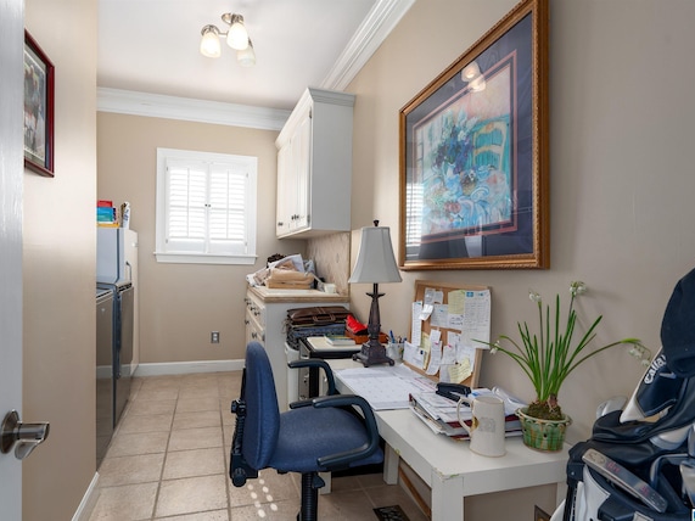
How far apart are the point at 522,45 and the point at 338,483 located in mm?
2236

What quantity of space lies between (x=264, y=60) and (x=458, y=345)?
2.71 m

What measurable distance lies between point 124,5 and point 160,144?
1685 mm

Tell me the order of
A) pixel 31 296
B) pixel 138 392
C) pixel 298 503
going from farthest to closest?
1. pixel 138 392
2. pixel 298 503
3. pixel 31 296

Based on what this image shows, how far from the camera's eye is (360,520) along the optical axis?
74.3 inches

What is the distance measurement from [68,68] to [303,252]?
303 centimetres

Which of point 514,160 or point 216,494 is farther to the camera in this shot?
point 216,494

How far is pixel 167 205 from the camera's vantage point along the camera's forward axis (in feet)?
13.2

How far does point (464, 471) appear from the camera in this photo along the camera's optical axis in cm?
100

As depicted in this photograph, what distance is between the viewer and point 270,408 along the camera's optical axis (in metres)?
1.28

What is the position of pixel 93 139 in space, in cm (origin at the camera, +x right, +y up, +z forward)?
(-127, 61, 192)

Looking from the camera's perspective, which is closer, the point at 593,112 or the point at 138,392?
the point at 593,112

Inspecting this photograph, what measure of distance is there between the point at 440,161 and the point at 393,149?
596 millimetres

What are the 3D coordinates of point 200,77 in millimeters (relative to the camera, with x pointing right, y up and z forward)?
(-1320, 1637, 3462)

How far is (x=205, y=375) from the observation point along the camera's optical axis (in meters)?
4.08

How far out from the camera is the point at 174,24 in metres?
2.66

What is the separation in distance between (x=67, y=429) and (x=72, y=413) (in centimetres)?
7

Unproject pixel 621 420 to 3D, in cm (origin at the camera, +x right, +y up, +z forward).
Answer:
(52, -30, 76)

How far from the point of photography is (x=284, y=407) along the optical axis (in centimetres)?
286

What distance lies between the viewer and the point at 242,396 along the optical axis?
4.86 ft

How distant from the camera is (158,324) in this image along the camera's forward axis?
4.02 metres

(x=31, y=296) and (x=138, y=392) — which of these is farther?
(x=138, y=392)

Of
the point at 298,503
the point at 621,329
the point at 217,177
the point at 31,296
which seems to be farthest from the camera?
the point at 217,177
